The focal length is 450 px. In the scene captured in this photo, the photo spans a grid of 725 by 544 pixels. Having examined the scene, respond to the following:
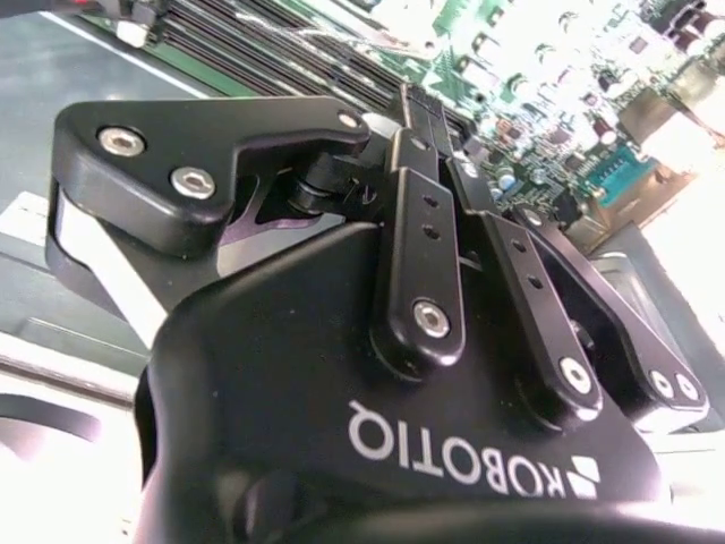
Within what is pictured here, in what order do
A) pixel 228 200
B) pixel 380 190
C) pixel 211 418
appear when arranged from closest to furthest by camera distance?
pixel 211 418, pixel 228 200, pixel 380 190

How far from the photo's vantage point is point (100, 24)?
185 mm

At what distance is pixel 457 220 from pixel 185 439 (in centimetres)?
7.7

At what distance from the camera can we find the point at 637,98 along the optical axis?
0.635ft

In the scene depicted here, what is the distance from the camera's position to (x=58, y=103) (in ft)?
0.496

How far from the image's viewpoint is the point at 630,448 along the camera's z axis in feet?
0.240

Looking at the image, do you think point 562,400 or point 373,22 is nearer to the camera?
point 562,400

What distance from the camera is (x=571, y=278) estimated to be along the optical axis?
102 millimetres

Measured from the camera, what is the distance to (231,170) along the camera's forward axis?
0.078 m

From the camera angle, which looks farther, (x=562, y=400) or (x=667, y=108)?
(x=667, y=108)

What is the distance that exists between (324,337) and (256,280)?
0.50 inches

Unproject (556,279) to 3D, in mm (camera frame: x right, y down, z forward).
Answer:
(45, 2, 104)

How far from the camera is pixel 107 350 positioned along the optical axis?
0.349 feet

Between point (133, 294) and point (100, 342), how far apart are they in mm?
47

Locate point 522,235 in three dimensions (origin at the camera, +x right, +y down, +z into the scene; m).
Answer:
(0.035, -0.008, 0.099)

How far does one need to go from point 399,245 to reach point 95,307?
8.2cm

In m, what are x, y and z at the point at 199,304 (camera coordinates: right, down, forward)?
(-0.021, 0.004, 0.058)

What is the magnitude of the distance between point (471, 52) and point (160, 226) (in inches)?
6.37

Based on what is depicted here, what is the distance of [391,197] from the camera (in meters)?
0.091

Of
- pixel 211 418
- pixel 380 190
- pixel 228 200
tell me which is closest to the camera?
pixel 211 418

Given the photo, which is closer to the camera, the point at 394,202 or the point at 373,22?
the point at 394,202

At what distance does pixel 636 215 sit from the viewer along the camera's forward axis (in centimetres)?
20.1

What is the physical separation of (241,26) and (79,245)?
142mm
